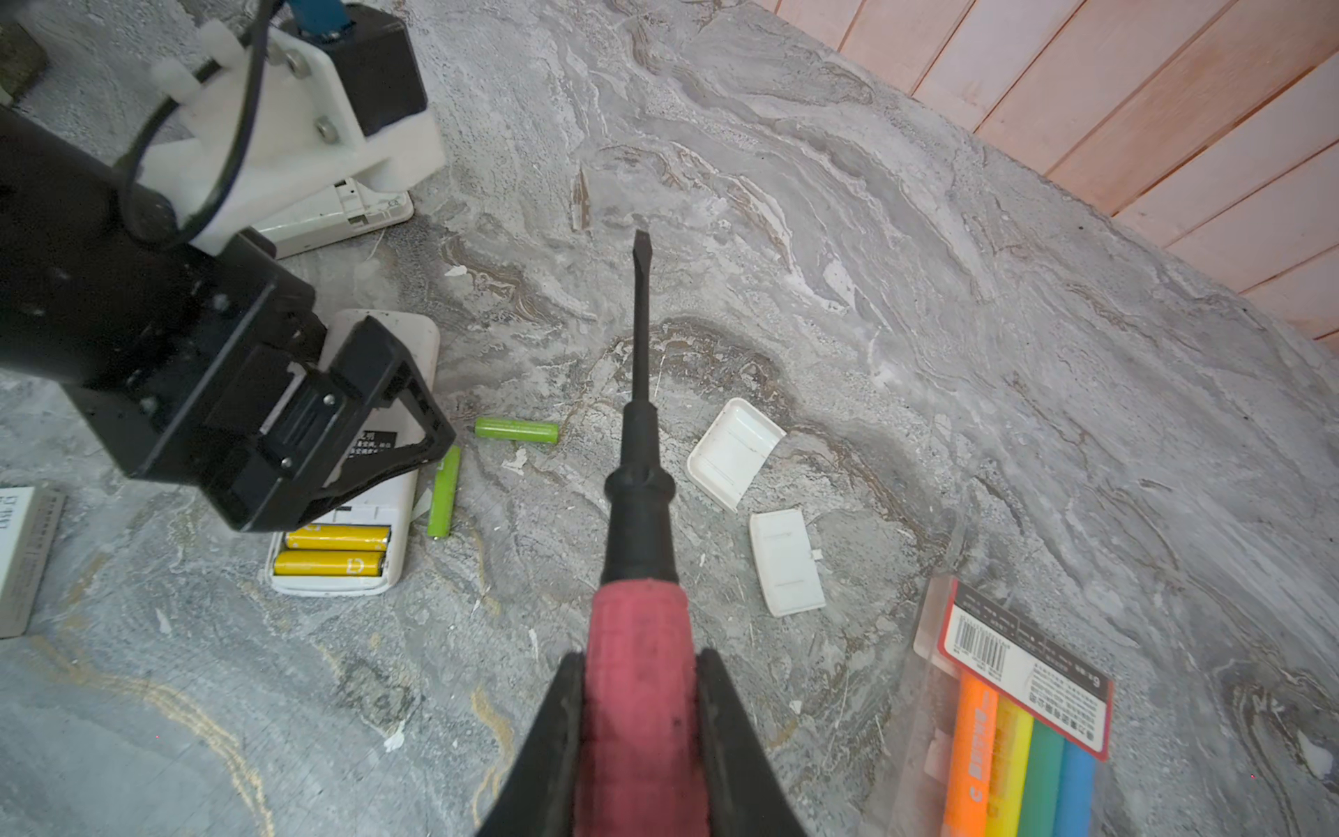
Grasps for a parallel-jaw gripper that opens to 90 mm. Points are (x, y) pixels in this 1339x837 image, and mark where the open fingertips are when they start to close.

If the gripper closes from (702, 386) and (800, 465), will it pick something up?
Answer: Yes

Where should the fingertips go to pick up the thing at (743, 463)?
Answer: [[682, 511], [772, 403]]

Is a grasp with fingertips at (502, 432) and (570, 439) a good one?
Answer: No

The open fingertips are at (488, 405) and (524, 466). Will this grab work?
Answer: Yes

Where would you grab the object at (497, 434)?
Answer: [[504, 400], [525, 467]]

